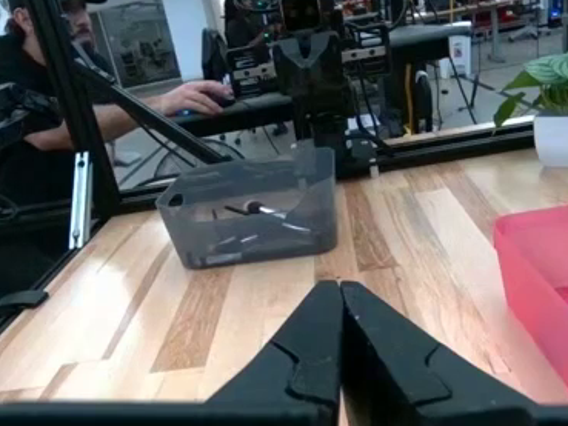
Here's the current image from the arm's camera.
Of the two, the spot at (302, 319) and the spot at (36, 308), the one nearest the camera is the spot at (302, 319).
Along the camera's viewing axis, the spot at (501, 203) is 573 millimeters out.
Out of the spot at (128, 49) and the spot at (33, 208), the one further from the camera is the spot at (128, 49).
